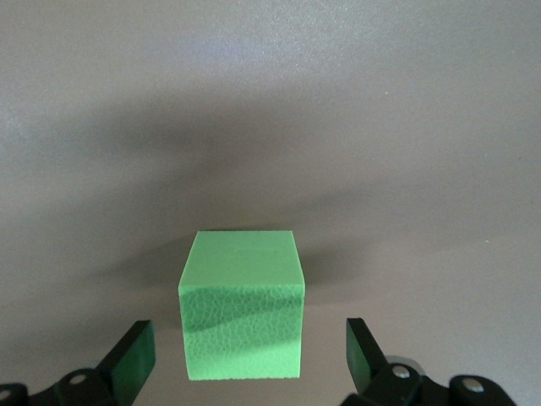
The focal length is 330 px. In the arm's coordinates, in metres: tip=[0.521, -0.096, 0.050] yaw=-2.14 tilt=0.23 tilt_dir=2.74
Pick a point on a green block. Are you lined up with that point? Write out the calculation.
Green block: at (243, 304)
Spot straight below the gripper: (251, 323)
Offset right in the picture ≈ -0.004 m
Offset up in the picture ≈ 0.012 m
Picture right, in the arm's axes = (cos(yaw), sin(yaw)) = (cos(-2.14), sin(-2.14)) = (-0.539, -0.842)
Picture up, in the arm's axes = (-sin(yaw), cos(yaw)) = (0.842, -0.539)
Move = offset right × picture right + offset up × picture up = -0.004 × (-0.539, -0.842) + 0.012 × (0.842, -0.539) = (0.012, -0.003) m
Goal = tip + move = (0.521, -0.096) + (0.012, -0.003) = (0.533, -0.099) m
Distance to move = √(0.012² + (-0.003)²) = 0.012 m
Lined up (within 0.02 m)? 0.012 < 0.02, so yes
